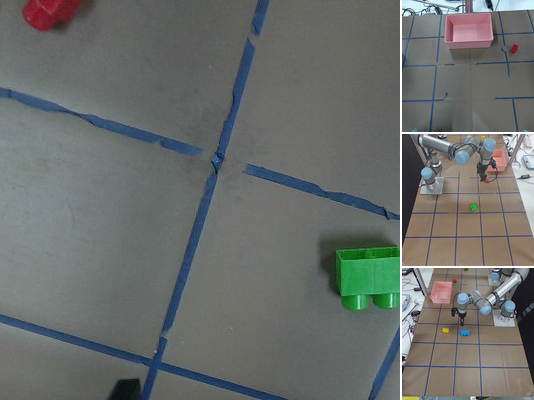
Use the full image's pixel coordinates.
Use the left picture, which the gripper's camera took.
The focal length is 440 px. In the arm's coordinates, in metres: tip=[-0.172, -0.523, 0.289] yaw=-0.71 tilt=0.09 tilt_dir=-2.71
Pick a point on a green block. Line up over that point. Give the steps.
Green block: at (371, 277)
Where the gripper would land: (264, 229)
Gap right in the picture ≈ 0.100 m
Gap up in the picture ≈ -0.042 m
Picture right, in the arm's axes = (cos(yaw), sin(yaw)) = (cos(-0.71), sin(-0.71)) = (0.758, -0.652)
Picture up, in the arm's axes = (-sin(yaw), cos(yaw)) = (0.652, 0.758)
Move = gap right · picture right + gap up · picture up = 0.100 · (0.758, -0.652) + (-0.042) · (0.652, 0.758) = (0.048, -0.097) m
Goal = tip + move = (-0.172, -0.523) + (0.048, -0.097) = (-0.124, -0.620) m
Distance to move = √(0.048² + (-0.097)²) = 0.108 m
Already lined up (within 0.02 m)? 0.108 ≥ 0.02, so no
